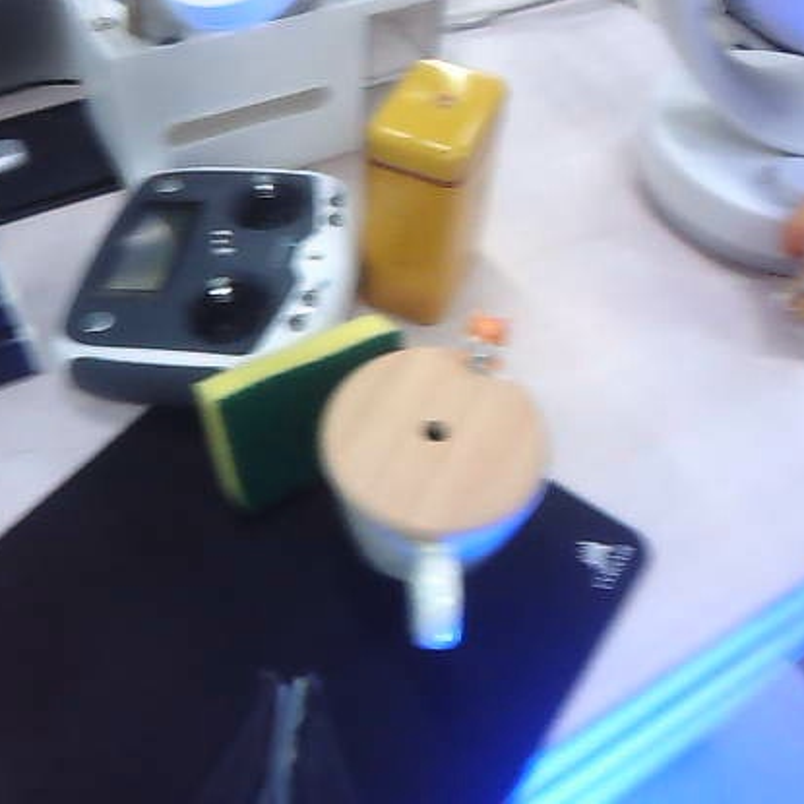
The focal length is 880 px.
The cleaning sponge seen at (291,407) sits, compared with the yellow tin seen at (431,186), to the left in the photo.
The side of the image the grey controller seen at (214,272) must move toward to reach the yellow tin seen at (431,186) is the right.
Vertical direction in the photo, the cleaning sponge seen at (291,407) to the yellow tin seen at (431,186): up.
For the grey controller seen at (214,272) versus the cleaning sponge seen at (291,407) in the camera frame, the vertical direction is up.
